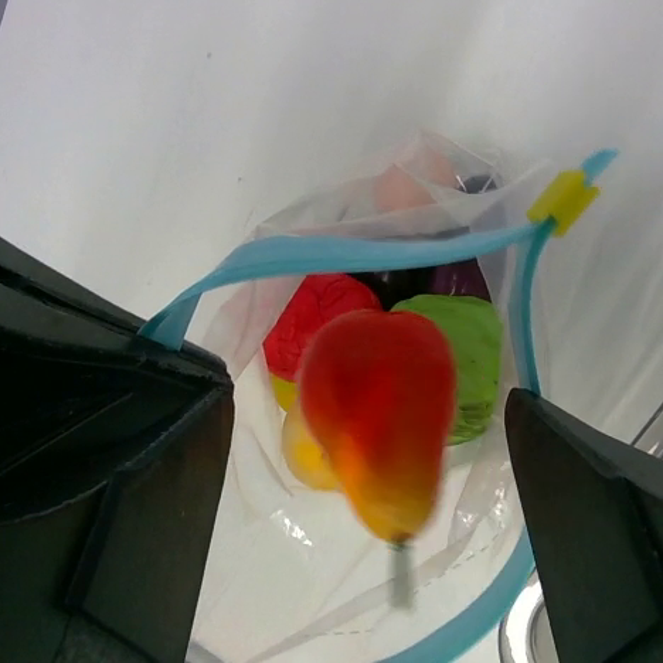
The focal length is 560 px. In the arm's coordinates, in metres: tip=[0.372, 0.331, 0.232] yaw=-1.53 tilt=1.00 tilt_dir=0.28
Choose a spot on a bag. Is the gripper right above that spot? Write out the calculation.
Bag: at (293, 588)
Spot straight below the gripper: (396, 398)
Error right in the picture ~ -0.145 m
Error up in the picture ~ -0.142 m
Picture right, in the arm's axes = (cos(yaw), sin(yaw)) = (cos(-1.53), sin(-1.53)) = (0.041, -0.999)
Picture up, in the arm's axes = (-sin(yaw), cos(yaw)) = (0.999, 0.041)
Move = error right * picture right + error up * picture up = -0.145 * (0.041, -0.999) + (-0.142) * (0.999, 0.041) = (-0.148, 0.139) m
Goal = tip + move = (0.372, 0.331) + (-0.148, 0.139) = (0.224, 0.470) m
Length of the move = sqrt((-0.148)**2 + 0.139**2) = 0.203 m
Lined up (within 0.02 m)? 0.203 >= 0.02, so no
